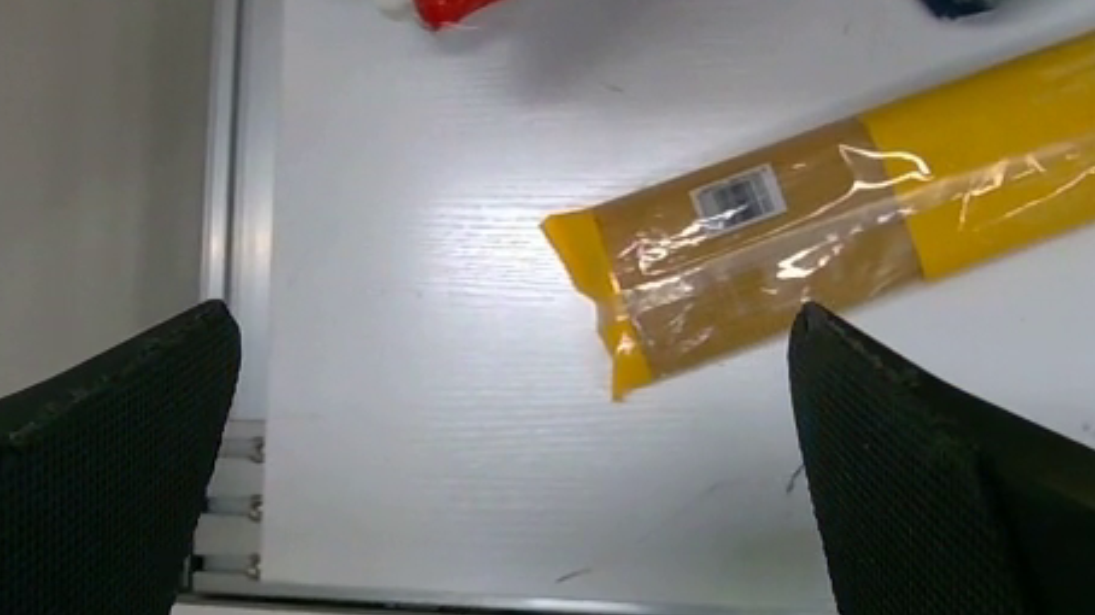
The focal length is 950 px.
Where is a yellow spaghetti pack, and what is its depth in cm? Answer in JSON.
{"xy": [698, 266], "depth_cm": 42.7}
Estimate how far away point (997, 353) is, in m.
0.426
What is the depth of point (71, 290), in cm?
43.5
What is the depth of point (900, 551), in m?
0.099
